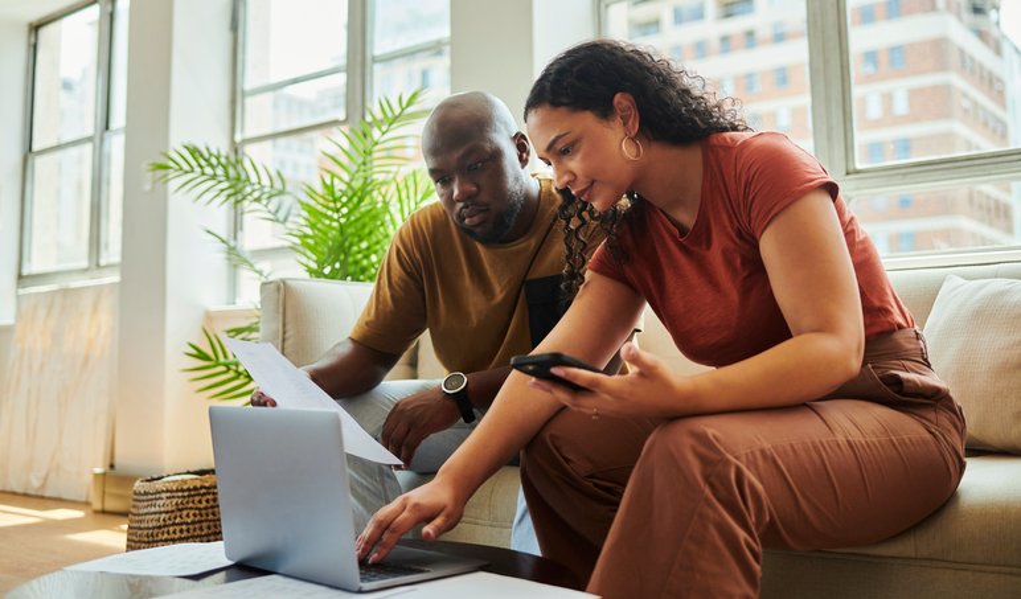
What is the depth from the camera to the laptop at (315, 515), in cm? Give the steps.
Edges: (224, 550), (479, 562)
Actual span parallel to the image plane ≈ 26.9 cm
Span in the image = √((479 − 224)² + (562 − 550)²) = 255 px
Focal length ≈ 960 px
Depth = focal length × actual span / span in the image = 960 × 26.9 / 255 = 101.3 cm
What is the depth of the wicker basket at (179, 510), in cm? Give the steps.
Edges: (128, 514), (219, 504)
Actual span parallel to the image plane ≈ 24.4 cm
Span in the image = √((219 − 128)² + (514 − 504)²) = 92 px
Depth = focal length × actual span / span in the image = 960 × 24.4 / 92 = 254.6 cm
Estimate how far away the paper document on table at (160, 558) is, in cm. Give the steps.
Edges: (65, 568), (234, 562)
Actual span parallel to the image plane ≈ 20.0 cm
Span in the image = √((234 − 65)² + (568 − 562)²) = 169 px
Depth = focal length × actual span / span in the image = 960 × 20.0 / 169 = 113.6 cm
